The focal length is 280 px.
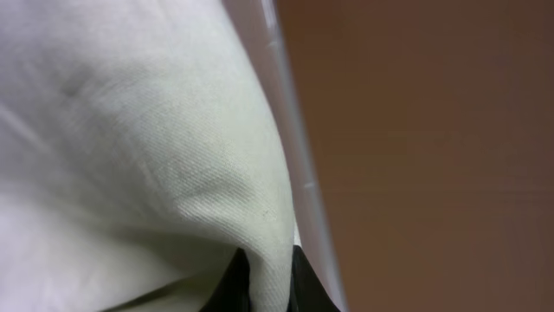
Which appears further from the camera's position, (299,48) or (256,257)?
(299,48)

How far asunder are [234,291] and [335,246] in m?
0.115

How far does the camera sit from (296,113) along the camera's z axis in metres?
0.160

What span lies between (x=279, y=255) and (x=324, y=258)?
0.300 feet

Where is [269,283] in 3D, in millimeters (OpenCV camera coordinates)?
(-1, 35, 76)

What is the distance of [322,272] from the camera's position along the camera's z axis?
16.0cm

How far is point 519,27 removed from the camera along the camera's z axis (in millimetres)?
165

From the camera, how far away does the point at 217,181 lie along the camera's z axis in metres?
0.087

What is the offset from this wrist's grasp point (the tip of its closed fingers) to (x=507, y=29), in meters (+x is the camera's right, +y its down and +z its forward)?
(0.139, -0.109, 0.070)

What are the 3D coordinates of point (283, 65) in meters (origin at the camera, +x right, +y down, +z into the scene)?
(0.005, -0.050, 0.156)

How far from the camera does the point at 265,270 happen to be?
3.05 inches

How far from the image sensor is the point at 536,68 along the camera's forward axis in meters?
0.166

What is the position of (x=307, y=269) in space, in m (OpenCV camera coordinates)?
(0.009, 0.030, 0.073)

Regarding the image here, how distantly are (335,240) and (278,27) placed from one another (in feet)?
0.414

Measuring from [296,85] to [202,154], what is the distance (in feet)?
0.290

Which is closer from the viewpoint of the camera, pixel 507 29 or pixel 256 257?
pixel 256 257

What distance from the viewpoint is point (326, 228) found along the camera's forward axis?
0.164 m

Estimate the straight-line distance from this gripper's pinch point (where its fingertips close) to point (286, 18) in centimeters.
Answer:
12.7

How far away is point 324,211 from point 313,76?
77mm

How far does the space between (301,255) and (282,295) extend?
0.042 ft

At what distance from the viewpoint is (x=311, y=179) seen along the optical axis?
16.2 cm

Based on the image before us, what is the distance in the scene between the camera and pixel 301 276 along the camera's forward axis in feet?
0.227
